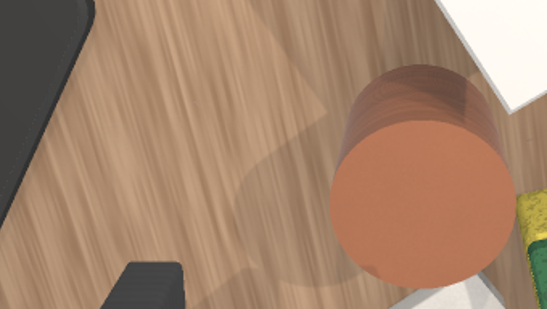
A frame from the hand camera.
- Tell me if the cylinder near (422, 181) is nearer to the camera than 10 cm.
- No
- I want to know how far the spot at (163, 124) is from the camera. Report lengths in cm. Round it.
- 23 cm
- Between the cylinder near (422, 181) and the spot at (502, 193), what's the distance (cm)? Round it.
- 2 cm
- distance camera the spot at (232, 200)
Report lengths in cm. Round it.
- 23 cm
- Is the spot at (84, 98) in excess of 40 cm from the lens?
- No
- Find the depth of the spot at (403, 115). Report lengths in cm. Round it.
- 17 cm
